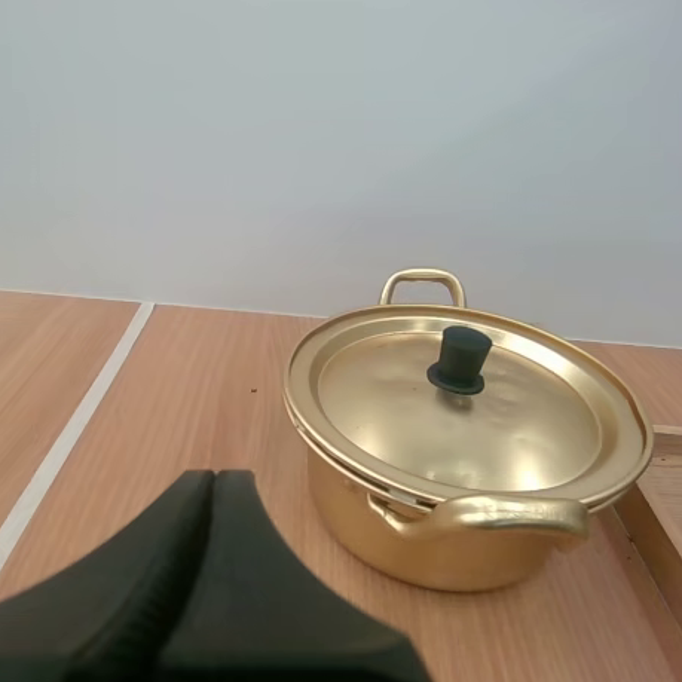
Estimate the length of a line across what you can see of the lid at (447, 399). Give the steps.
Real size: about 16.6 cm
Edge pixels: (321, 327), (614, 496)
Size in the image = sqrt((614 - 321)^2 + (496 - 327)^2) = 338 px
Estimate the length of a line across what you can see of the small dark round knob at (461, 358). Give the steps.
Real size: about 3.1 cm
Edge pixels: (452, 392), (470, 329)
Size in the image = sqrt((470 - 452)^2 + (392 - 329)^2) = 66 px
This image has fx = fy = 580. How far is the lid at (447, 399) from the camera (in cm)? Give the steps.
Distance from the camera = focal length * real size / size in the image = 580 * 16.6 / 338 = 28.5 cm
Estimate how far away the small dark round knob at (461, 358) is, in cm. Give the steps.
Distance from the camera = focal length * real size / size in the image = 580 * 3.1 / 66 = 27.2 cm
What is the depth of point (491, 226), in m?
0.448
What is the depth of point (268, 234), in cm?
46.8
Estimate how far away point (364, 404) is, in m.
0.268
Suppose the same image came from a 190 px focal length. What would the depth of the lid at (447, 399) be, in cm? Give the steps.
Distance from the camera = focal length * real size / size in the image = 190 * 16.6 / 338 = 9.3 cm
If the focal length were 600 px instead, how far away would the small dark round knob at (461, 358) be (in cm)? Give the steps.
Distance from the camera = focal length * real size / size in the image = 600 * 3.1 / 66 = 28.2 cm
